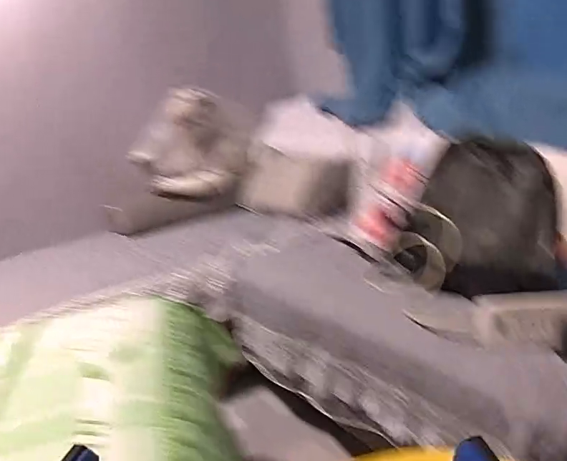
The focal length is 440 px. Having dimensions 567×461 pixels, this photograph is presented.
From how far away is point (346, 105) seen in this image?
5.880 ft

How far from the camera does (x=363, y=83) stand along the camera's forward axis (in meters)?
1.788

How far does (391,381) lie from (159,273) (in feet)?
2.526

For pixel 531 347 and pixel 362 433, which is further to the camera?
pixel 362 433

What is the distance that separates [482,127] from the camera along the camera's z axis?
122.2 cm

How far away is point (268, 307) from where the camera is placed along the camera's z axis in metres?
1.080

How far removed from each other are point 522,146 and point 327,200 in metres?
0.808

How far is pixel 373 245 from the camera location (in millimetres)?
1239

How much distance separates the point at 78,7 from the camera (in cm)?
178.5

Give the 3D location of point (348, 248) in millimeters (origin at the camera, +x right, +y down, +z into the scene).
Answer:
(187, 48, 1265)

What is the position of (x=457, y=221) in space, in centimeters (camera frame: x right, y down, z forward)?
(40.1, -3.3, 97.0)

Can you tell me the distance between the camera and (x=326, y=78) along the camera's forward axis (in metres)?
2.287

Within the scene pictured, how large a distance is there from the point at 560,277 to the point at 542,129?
0.552 m

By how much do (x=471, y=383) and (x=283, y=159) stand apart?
57.81 inches

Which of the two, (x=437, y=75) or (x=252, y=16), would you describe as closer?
(x=437, y=75)

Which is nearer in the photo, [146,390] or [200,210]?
[146,390]

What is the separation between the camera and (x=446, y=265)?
921 millimetres
